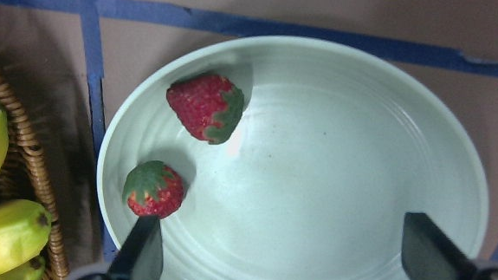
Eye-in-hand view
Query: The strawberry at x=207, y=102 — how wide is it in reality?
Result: My estimate is 3.2 cm.
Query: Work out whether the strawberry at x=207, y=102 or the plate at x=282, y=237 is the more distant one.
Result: Looks like the plate.
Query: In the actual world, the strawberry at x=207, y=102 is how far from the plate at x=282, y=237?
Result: approx 10.4 cm
